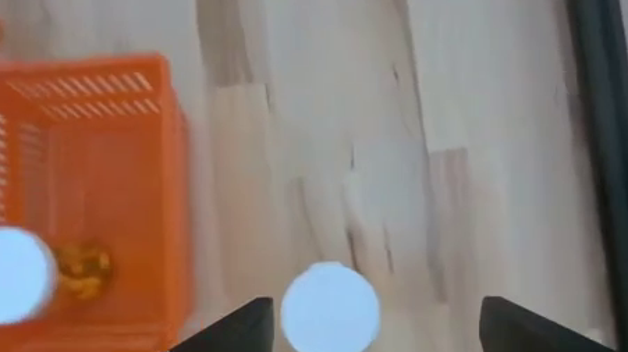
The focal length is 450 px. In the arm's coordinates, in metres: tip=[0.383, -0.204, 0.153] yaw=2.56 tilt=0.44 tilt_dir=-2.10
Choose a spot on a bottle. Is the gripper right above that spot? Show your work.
Bottle: at (330, 313)
Where the gripper would land: (362, 294)
Gap right in the picture ≈ -0.015 m
Gap up in the picture ≈ -0.009 m
Picture right, in the arm's axes = (cos(yaw), sin(yaw)) = (cos(2.56), sin(2.56)) = (-0.836, 0.549)
Picture up, in the arm's axes = (-sin(yaw), cos(yaw)) = (-0.549, -0.836)
Move = gap right × picture right + gap up × picture up = -0.015 × (-0.836, 0.549) + (-0.009) × (-0.549, -0.836) = (0.017, -0.001) m
Goal = tip + move = (0.383, -0.204) + (0.017, -0.001) = (0.400, -0.205) m
Length of the move = √(0.017² + (-0.001)²) = 0.017 m
Lined up (within 0.02 m)? 0.017 < 0.02, so yes
